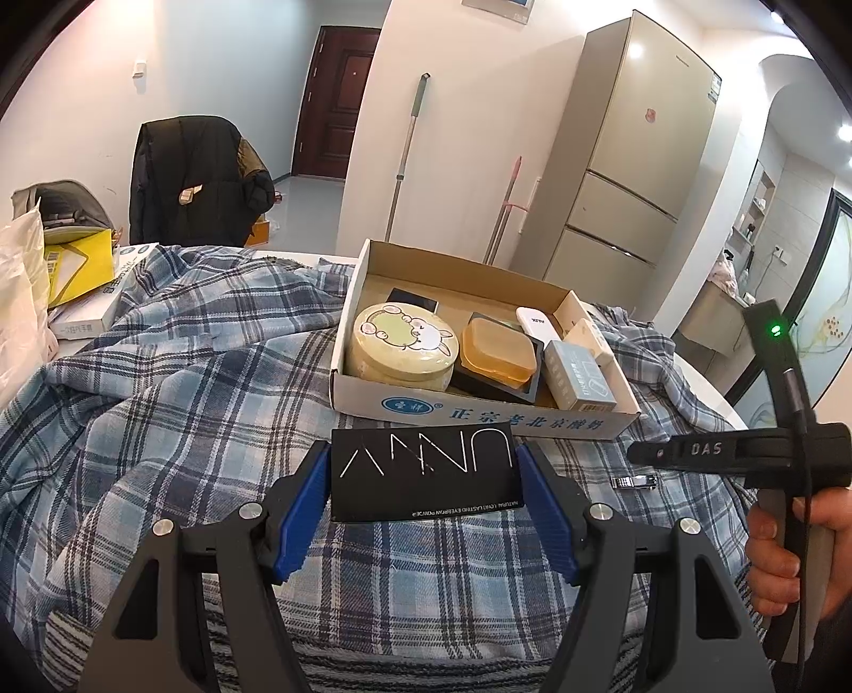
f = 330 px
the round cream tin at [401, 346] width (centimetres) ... 6.7
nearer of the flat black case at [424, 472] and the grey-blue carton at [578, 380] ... flat black case
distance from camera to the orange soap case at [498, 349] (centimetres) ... 23.5
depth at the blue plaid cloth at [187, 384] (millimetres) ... 169
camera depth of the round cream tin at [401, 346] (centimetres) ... 19.5
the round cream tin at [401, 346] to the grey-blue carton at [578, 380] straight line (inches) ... 5.5
